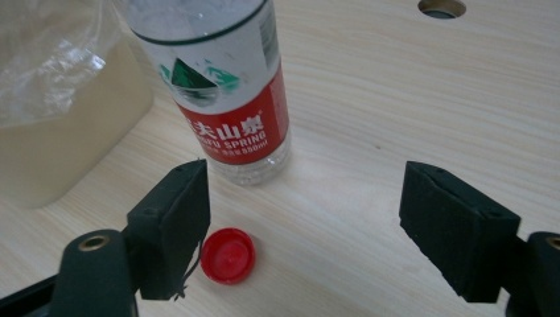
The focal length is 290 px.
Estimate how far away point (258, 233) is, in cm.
18.9
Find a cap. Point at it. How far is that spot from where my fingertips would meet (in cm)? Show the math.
Where the fingertips would meet: at (302, 175), depth: about 11.2 cm
Cap: at (227, 255), depth: about 18.0 cm
Ahead = object depth - fingertip depth = 18.0 - 11.2 = 6.8 cm
Right of the fingertips: about -4.1 cm
Down from the fingertips: about 5.5 cm
Distance = sqrt(ahead^2 + right^2 + down^2) = sqrt(6.8^2 + (-4.1)^2 + 5.5^2) = 9.7 cm
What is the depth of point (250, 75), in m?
0.127
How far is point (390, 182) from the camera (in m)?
0.201
